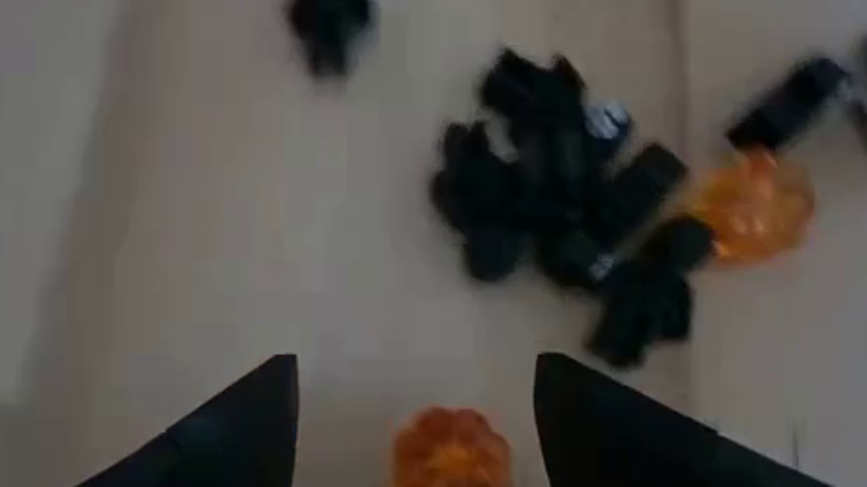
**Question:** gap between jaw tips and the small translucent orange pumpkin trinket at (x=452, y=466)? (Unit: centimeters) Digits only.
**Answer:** 2.3

